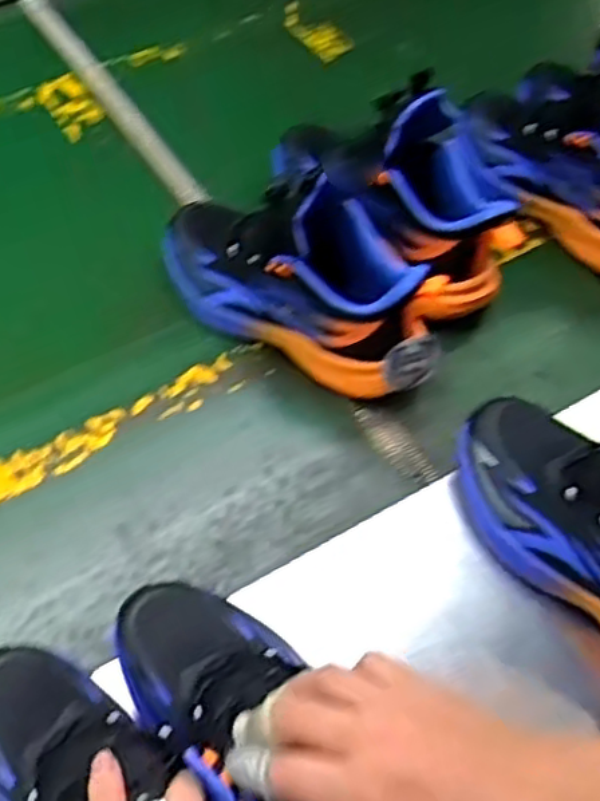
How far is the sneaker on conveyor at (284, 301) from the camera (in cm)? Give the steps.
Edge pixels: (168, 220), (437, 357)
Physical size: about 23.8 cm
Apparent size = sqrt((437 - 168)^2 + (357 - 220)^2) = 302 px
Focal length: about 840 px
Depth = focal length * physical size / apparent size = 840 * 23.8 / 302 = 66.2 cm
